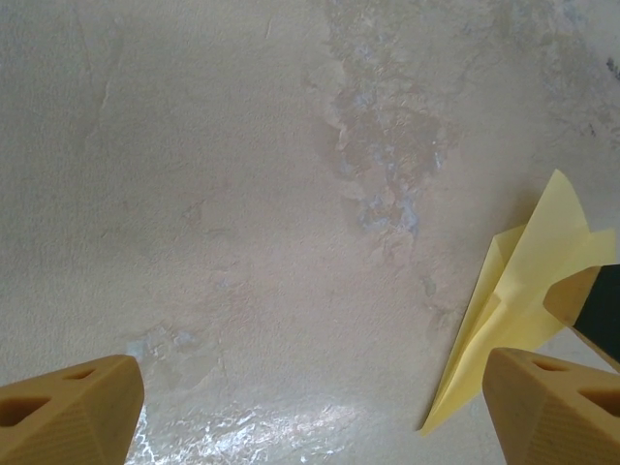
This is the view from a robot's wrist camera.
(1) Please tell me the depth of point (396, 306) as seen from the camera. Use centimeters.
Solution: 21.7 centimetres
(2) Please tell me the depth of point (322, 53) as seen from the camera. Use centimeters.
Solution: 20.3 centimetres
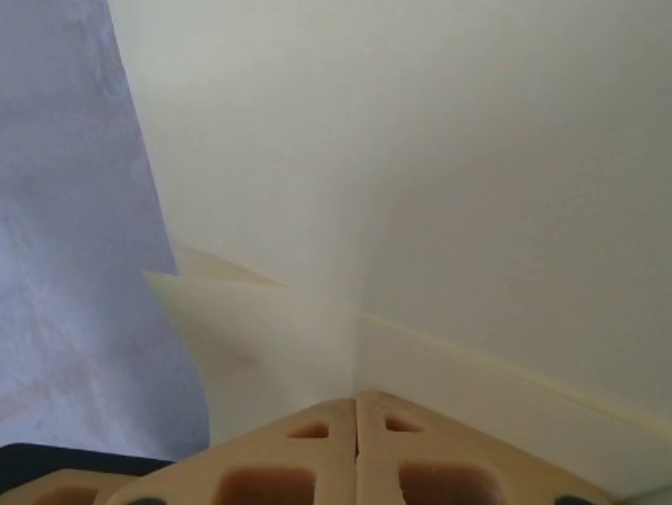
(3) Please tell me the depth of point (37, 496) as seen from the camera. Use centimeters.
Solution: 11.9 centimetres
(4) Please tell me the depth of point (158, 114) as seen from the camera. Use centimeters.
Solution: 11.3 centimetres
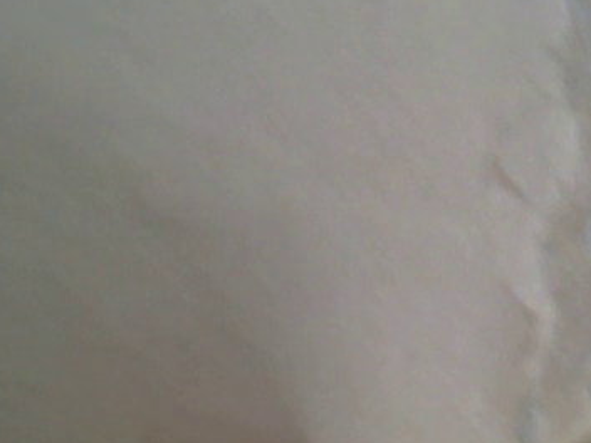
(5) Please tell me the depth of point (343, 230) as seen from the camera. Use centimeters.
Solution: 9.2 centimetres
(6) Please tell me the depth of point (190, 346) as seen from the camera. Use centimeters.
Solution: 7.9 centimetres
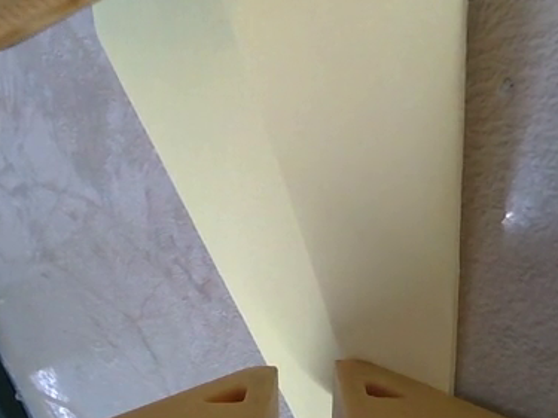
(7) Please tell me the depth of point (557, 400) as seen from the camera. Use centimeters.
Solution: 6.7 centimetres
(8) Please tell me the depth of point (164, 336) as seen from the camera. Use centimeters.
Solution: 15.1 centimetres
